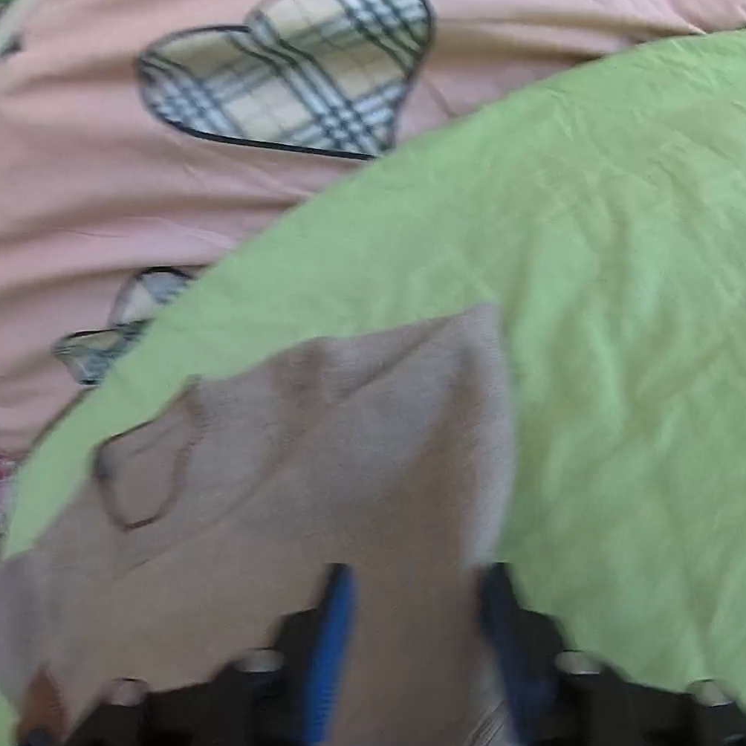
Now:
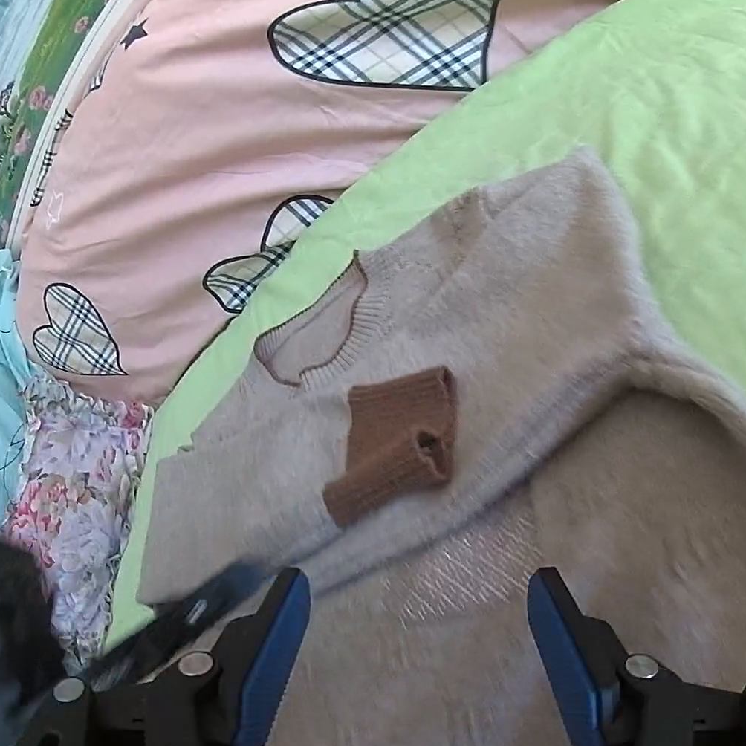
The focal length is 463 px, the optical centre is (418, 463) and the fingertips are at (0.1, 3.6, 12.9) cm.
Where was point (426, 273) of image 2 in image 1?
[260, 438]
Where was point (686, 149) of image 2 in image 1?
[627, 341]
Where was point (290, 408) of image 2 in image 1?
[116, 563]
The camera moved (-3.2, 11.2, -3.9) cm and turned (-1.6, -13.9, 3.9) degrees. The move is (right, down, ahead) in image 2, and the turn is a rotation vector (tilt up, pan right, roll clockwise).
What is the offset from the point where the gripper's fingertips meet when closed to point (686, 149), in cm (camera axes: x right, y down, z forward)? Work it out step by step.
In image 1: (627, 341)
Lens distortion: too large to triangulate
Depth ≈ 17.3 cm
Right of the camera ≈ 14.3 cm
Down from the camera ≈ -16.8 cm
Offset = (right, down, depth) - fingertips = (14.3, -16.8, 17.3) - (0.1, 3.6, 12.9) = (14.2, -20.4, 4.4) cm
Between the fingers? no
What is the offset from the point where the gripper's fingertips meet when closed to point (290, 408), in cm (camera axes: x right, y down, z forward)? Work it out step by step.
In image 1: (116, 563)
Lens distortion: too large to triangulate
Depth ≈ 33.4 cm
Right of the camera ≈ -9.5 cm
Down from the camera ≈ -4.1 cm
Offset = (right, down, depth) - fingertips = (-9.5, -4.1, 33.4) - (0.1, 3.6, 12.9) = (-9.6, -7.7, 20.5) cm
Between the fingers? no
